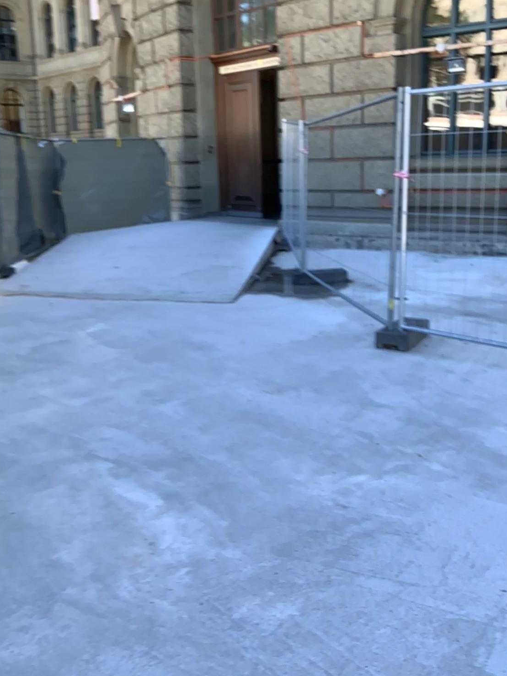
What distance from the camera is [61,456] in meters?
3.66

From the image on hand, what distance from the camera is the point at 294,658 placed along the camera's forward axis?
2176mm

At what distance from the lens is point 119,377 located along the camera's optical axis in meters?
4.95

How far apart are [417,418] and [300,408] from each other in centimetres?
67

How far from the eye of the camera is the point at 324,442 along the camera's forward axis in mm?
3836

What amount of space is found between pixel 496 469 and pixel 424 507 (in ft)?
1.89

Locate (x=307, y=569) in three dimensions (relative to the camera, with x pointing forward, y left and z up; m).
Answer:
(2.64, -0.19, -0.81)

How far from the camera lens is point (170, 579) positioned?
258 cm

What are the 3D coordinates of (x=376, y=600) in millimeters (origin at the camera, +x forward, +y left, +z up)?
(2452, -401, -856)

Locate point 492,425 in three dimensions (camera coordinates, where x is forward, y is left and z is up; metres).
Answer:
(4.05, -1.31, -0.48)

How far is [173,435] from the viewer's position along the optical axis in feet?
12.9

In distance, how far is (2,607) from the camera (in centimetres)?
243

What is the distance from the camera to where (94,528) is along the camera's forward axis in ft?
9.65

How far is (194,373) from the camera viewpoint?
502 cm
